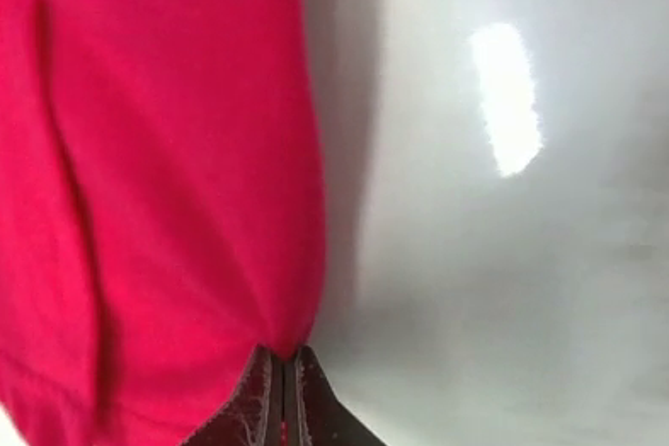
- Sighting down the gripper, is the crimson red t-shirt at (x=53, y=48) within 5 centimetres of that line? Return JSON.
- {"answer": false}
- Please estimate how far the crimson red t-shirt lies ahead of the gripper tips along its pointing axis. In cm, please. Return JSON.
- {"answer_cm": 6.5}
